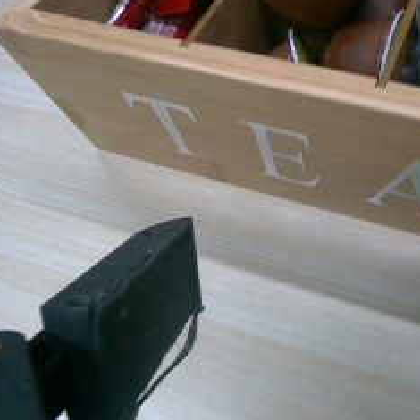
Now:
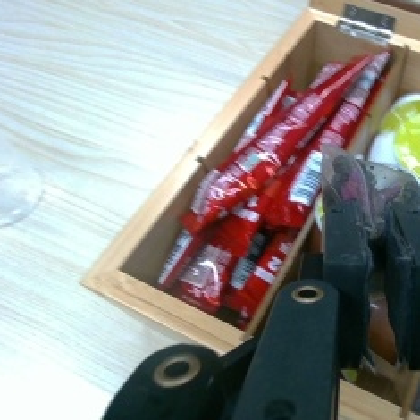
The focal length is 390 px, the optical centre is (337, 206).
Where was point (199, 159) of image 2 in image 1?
out of view
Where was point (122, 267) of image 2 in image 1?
[35, 5]
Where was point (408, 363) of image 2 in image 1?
on the gripper
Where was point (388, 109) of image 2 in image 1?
out of view
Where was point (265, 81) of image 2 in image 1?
out of view
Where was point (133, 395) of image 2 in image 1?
on the gripper
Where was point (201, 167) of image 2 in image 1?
out of view
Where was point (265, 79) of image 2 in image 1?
out of view
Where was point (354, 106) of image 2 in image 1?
out of view
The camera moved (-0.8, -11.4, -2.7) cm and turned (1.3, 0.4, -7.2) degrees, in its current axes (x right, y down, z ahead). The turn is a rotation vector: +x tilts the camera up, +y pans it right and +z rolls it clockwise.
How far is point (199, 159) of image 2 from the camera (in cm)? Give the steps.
In image 1: out of view, so can't triangulate
Depth by eye ≈ 21.0 cm
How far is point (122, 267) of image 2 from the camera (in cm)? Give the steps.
In image 1: (35, 5)
Lens distortion: small
With the camera's turn undone = (35, 5) rotated by (-1.3, -0.4, 7.2) degrees = (61, -21)
Shift in y = -21 - 267 = -288 px
Pixels from centre = -21 - 206 = -227 px
Depth = (focal length × move down - pixels from centre × move ahead) / shift = (390 × (-11.4) - (-227) × (-2.7)) / (-288) = (-4446 - 612.9) / (-288) = -5058.9 / (-288) = 17.6 cm
